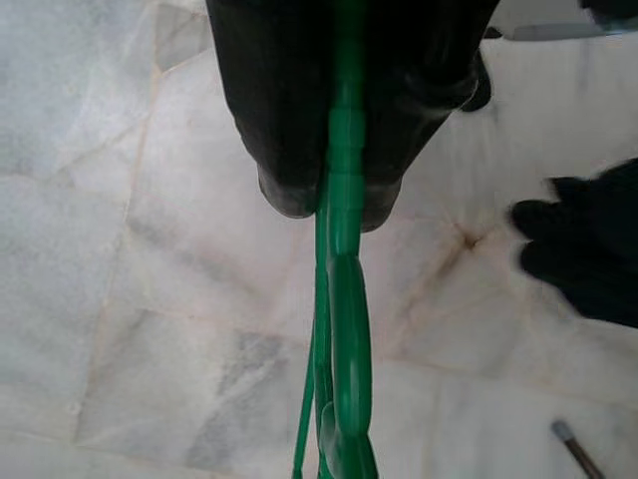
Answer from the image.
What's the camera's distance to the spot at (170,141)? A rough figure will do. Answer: 60 cm.
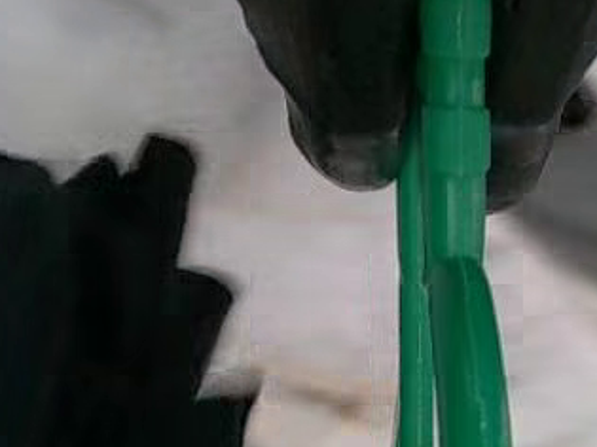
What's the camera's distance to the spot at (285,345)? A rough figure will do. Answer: 86 cm.
